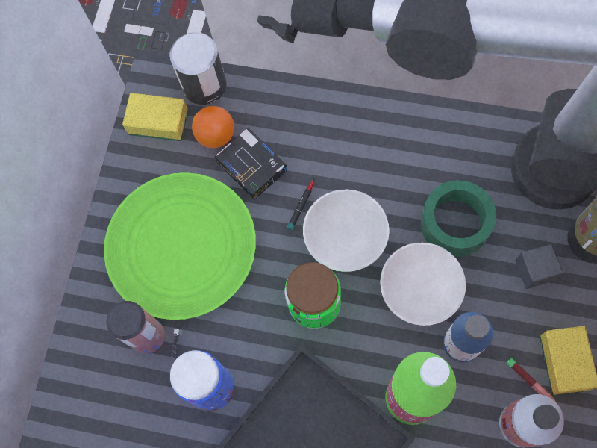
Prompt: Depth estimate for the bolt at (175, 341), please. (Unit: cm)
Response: 116.7 cm

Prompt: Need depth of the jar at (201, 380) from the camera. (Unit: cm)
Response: 100.4 cm

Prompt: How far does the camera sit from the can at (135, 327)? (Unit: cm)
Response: 104.9 cm

